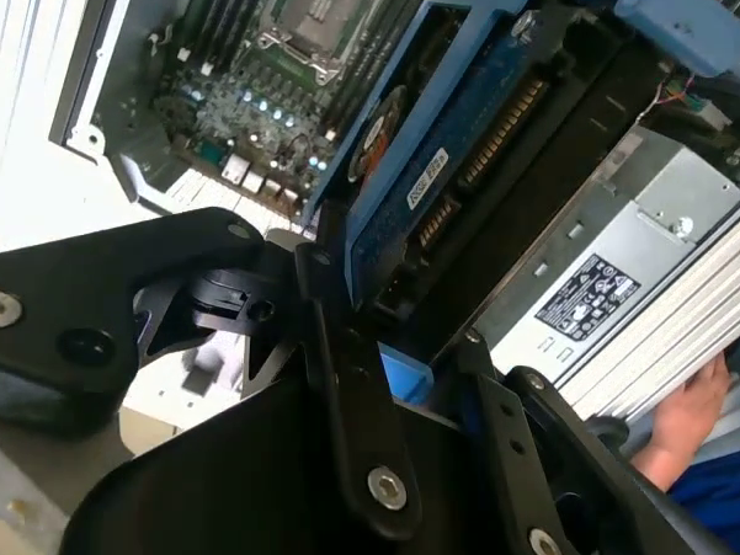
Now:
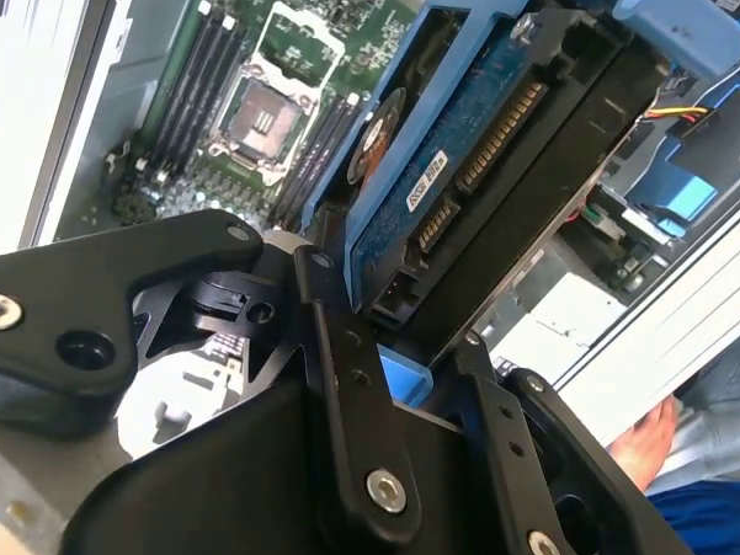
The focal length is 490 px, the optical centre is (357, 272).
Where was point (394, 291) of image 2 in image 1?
moved
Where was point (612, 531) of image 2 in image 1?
on the gripper
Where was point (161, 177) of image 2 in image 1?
[206, 70]
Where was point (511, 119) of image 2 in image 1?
moved
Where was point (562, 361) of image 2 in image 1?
[663, 261]
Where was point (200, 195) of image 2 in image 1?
[246, 95]
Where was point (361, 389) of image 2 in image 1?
on the gripper
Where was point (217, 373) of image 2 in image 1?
hidden
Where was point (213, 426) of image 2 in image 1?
on the gripper
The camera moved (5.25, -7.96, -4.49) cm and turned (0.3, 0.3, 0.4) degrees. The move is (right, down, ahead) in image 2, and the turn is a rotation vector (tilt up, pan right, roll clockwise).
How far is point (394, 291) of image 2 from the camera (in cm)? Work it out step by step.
Same point in image 1: it moved, so can't triangulate
Depth by eye ≈ 11.5 cm
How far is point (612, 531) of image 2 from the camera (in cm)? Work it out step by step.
Same point in image 1: it moves with the camera, so can't triangulate
Depth by eye ≈ 8.7 cm
